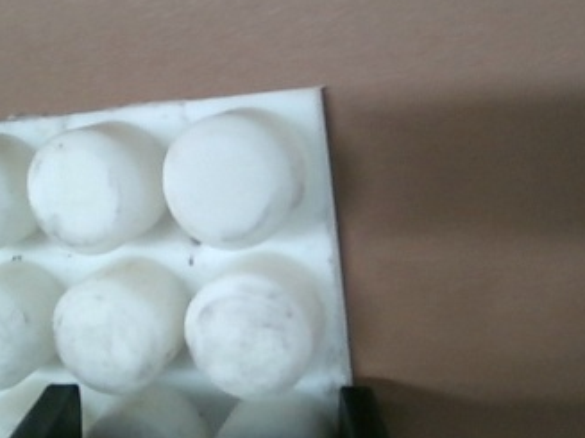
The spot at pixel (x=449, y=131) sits 14.2 cm from the camera.
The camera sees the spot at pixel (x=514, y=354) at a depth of 15.0 cm.
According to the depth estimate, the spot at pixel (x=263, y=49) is 14.6 cm from the camera.
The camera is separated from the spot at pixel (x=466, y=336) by 15.1 cm.
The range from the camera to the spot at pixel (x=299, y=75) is 14.6 cm.
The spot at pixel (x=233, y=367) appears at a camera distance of 13.7 cm.
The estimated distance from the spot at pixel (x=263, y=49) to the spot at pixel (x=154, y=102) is 2.8 cm.
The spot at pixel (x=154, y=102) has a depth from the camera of 15.3 cm.
